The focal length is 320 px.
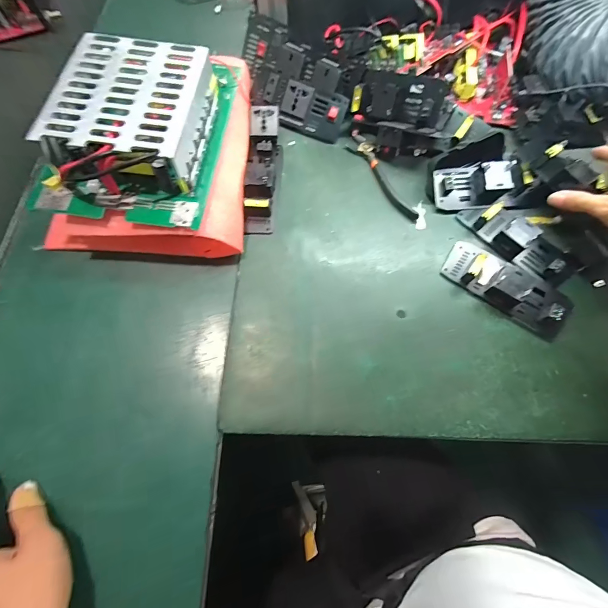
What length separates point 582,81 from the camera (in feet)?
1.409

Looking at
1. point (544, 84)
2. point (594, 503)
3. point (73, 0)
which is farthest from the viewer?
point (594, 503)

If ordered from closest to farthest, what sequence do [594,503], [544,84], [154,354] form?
[154,354]
[544,84]
[594,503]

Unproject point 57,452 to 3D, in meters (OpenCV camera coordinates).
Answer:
(-0.239, 0.144, 0.305)

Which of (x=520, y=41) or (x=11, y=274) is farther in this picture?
(x=520, y=41)

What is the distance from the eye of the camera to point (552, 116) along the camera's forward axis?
1.503ft

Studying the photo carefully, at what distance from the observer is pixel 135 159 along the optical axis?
32.4 centimetres

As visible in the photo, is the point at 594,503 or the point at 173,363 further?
the point at 594,503

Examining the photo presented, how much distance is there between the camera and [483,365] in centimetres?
34.7

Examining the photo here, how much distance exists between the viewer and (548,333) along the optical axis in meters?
0.361

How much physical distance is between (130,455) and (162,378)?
77 millimetres

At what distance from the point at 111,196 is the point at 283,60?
0.321 meters

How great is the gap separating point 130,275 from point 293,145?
0.930 feet

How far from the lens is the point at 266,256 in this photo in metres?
0.391

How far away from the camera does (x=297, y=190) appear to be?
0.423 meters

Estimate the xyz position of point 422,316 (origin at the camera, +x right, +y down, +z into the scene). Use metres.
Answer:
(0.135, 0.014, 0.365)

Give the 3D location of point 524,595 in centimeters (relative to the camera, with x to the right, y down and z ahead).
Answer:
(19.9, 26.4, 28.7)

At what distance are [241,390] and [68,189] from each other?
0.286 m

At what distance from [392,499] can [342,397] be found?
7.79 inches

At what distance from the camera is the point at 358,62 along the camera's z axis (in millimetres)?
437

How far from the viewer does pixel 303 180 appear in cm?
42.8

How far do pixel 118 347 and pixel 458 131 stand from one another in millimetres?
499

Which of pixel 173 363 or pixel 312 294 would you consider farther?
pixel 312 294
